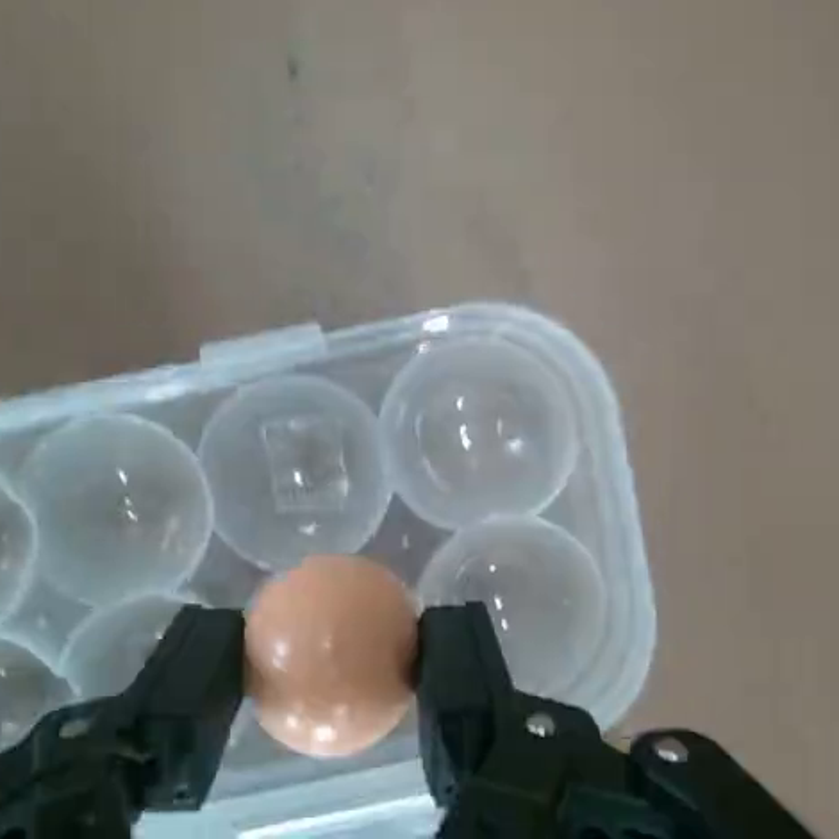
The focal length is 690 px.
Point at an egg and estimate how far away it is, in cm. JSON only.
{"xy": [329, 672], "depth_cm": 12.1}
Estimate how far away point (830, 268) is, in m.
0.201
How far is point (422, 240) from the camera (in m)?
0.201
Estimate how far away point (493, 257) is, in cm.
20.1
